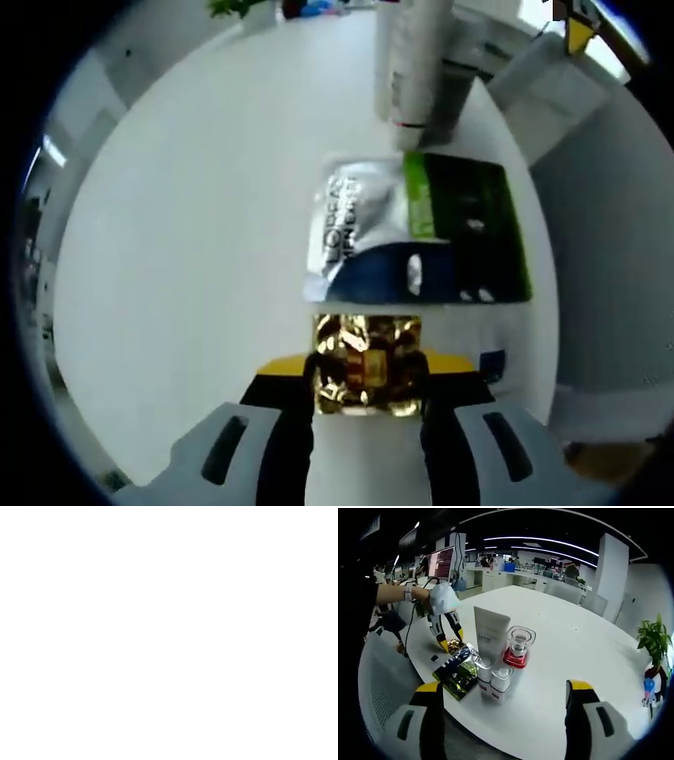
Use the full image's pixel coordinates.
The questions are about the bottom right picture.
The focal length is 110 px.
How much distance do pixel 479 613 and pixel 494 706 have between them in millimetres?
193

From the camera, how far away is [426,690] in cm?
7.2

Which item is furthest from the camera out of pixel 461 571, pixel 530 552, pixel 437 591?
pixel 530 552

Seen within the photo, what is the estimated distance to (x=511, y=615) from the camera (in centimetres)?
54.2

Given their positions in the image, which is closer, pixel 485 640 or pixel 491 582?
pixel 485 640

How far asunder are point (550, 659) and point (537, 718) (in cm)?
19.2

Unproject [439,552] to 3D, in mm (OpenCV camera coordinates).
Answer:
(-434, -541, 488)

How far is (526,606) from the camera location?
25.95 inches

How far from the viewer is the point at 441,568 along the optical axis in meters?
0.522

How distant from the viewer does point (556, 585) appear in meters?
1.128

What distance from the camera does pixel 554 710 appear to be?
192 millimetres

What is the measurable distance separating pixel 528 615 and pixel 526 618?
4.5 centimetres

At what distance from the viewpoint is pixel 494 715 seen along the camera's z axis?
185 mm

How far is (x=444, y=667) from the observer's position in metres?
0.266

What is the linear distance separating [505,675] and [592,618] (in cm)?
88.4

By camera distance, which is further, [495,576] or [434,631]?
[495,576]

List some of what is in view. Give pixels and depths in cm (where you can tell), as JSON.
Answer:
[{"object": "gold sachet", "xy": [454, 648], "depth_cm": 33.4}, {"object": "mesh chair", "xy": [380, 686]}, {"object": "flat sachets", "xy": [457, 671], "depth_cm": 26.0}, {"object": "white tube", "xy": [491, 634], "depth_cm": 15.9}, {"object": "potted plant", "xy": [653, 644]}]

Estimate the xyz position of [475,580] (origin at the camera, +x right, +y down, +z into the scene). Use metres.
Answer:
(-1.050, -1.917, 3.587)
